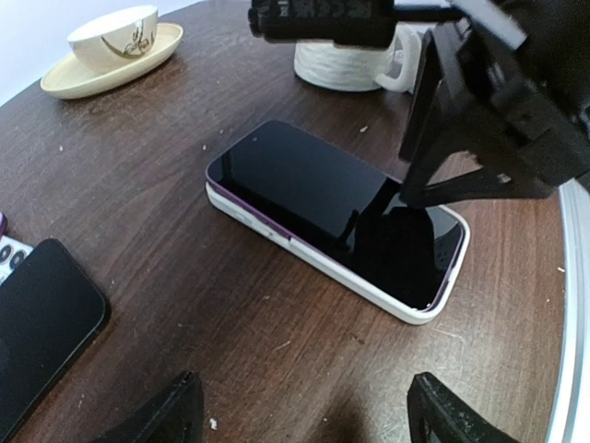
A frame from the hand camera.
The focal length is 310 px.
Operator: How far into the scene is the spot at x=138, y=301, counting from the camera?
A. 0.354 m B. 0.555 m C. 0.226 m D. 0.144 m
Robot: D
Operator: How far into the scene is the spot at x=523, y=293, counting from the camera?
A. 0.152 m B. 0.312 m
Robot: A
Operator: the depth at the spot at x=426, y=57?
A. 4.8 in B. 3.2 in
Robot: A
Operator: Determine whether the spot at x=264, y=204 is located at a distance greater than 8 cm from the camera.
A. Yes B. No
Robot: A
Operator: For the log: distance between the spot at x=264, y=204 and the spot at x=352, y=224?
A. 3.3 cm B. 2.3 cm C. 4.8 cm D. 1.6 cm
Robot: C
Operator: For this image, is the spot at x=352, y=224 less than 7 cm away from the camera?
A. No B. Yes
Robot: A
